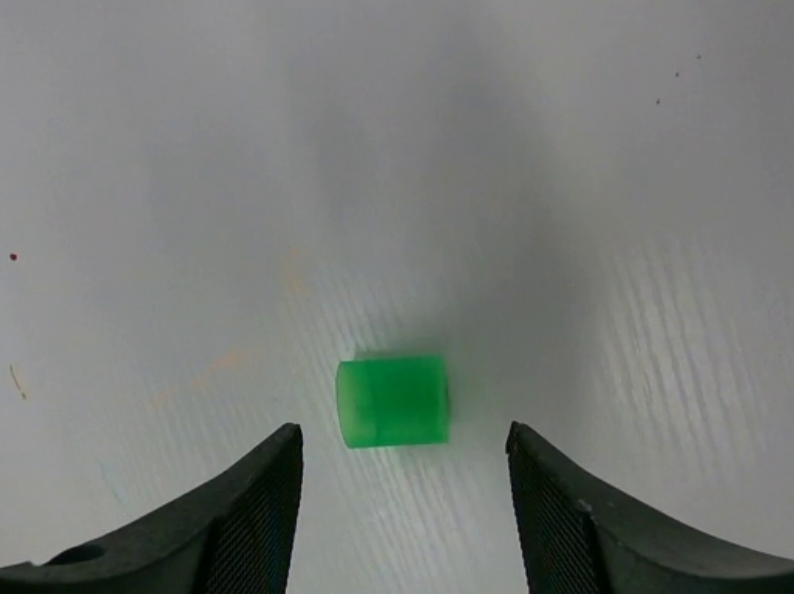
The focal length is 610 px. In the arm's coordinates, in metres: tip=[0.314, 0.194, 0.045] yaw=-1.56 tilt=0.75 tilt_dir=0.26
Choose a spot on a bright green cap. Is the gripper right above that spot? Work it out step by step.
Bright green cap: pixel (391, 398)
Spot straight below the gripper: (424, 415)
Gap right in the picture ≈ -0.009 m
Gap up in the picture ≈ 0.005 m
Picture right, in the arm's axes = (cos(yaw), sin(yaw)) = (cos(-1.56), sin(-1.56)) = (0.011, -1.000)
Picture up, in the arm's axes = (-sin(yaw), cos(yaw)) = (1.000, 0.011)
Move = gap right * picture right + gap up * picture up = -0.009 * (0.011, -1.000) + 0.005 * (1.000, 0.011) = (0.005, 0.009) m
Goal = tip + move = (0.314, 0.194) + (0.005, 0.009) = (0.319, 0.203) m
Distance to move = sqrt(0.005^2 + 0.009^2) = 0.010 m
Lined up (within 0.02 m)? 0.010 < 0.02, so yes
